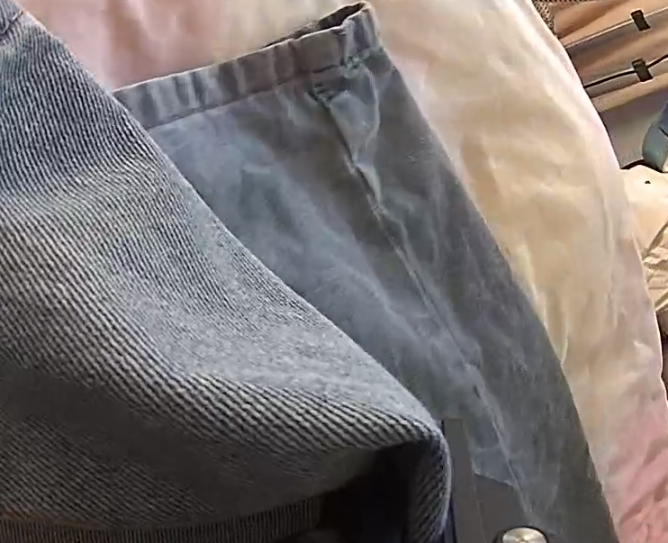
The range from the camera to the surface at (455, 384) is 9.8 inches.
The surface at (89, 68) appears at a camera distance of 6.8 inches.
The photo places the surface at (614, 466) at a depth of 14.0 inches.
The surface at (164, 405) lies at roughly 3.0 inches from the camera.
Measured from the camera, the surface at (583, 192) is 13.0 inches away.
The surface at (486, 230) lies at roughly 10.5 inches from the camera.
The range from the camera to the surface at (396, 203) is 9.6 inches.
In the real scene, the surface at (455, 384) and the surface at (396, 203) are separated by 3.5 inches, point to point.
